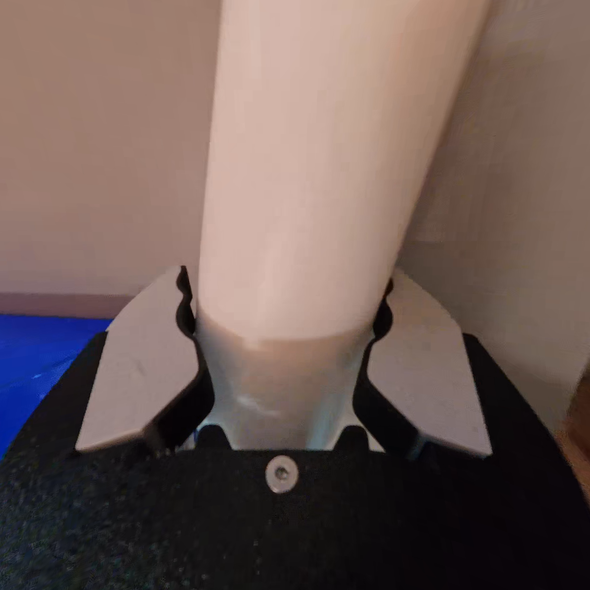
Prompt: Say which is more distant from the camera: the spot at pixel (353, 195) or the spot at pixel (538, 384).
Response: the spot at pixel (538, 384)

Prompt: i need the depth for the spot at pixel (484, 37)
(Unit: mm)
Response: 116 mm

Prompt: Tell me the distance from the viewpoint to the spot at pixel (468, 286). (Unit: mm)
Response: 159 mm

Prompt: What's the camera's distance to the spot at pixel (498, 246) in mm?
Response: 148 mm

Prompt: What is the depth value of the spot at pixel (405, 144) in mm?
Response: 66 mm

Prompt: The spot at pixel (485, 239) — depth in mm?
Response: 148 mm

